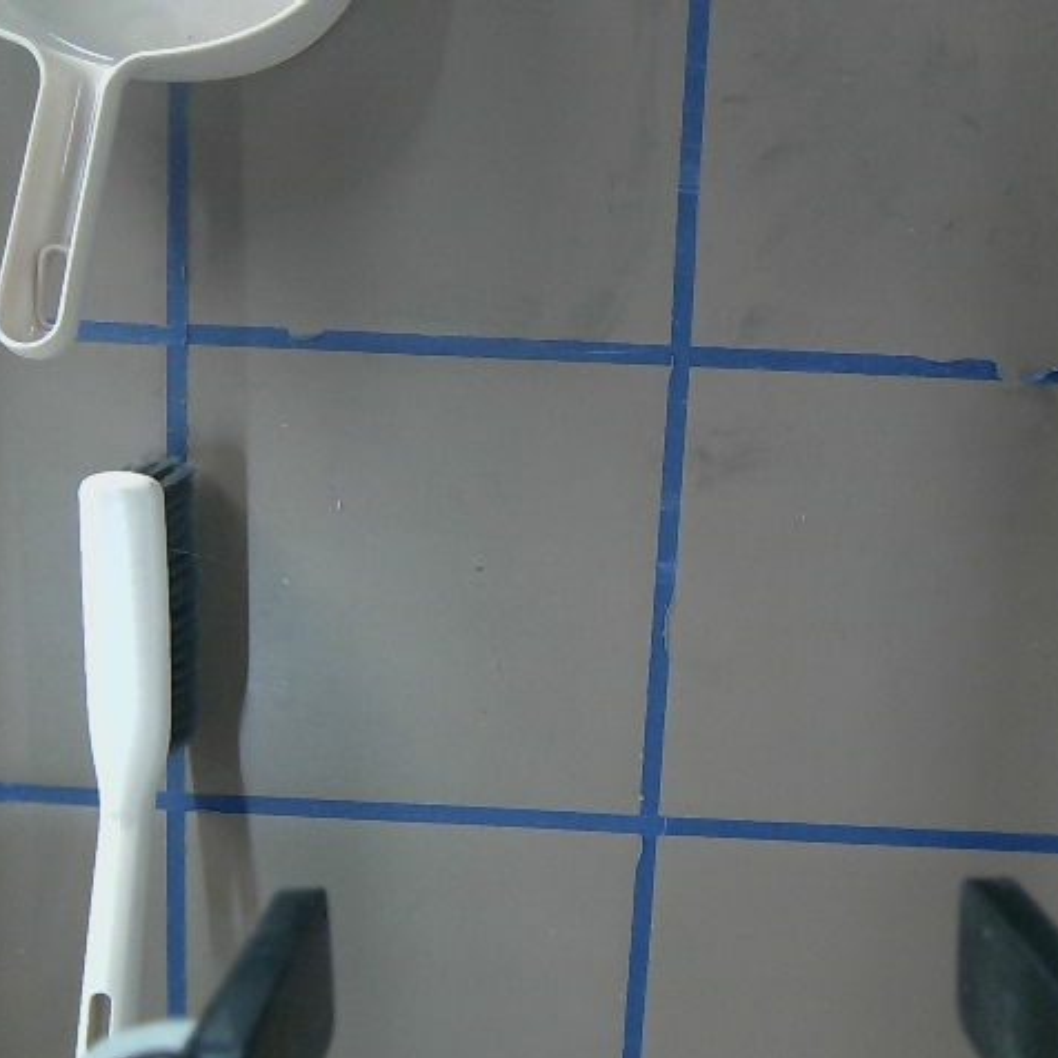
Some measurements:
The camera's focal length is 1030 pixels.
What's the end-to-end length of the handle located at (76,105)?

Roughly 137 mm

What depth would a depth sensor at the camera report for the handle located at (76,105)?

Roughly 474 mm

